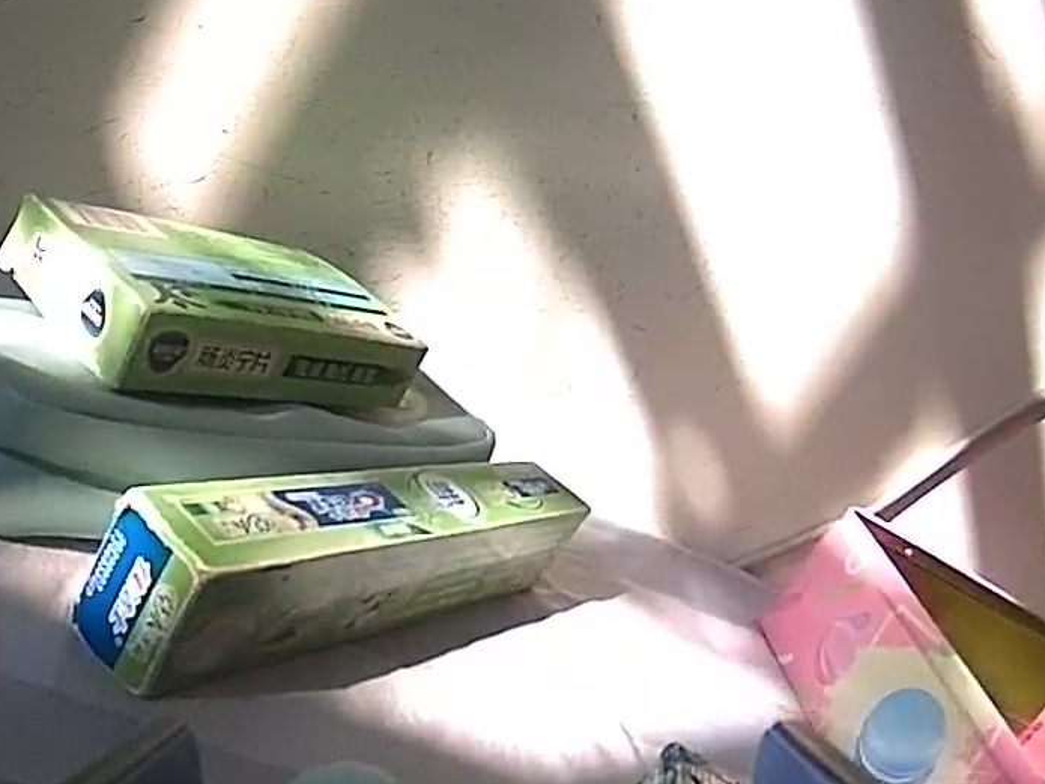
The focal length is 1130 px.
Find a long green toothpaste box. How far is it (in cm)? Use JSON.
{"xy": [211, 578], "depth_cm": 23.6}
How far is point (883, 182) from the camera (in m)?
0.48
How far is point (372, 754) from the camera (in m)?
0.28
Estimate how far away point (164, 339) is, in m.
0.29
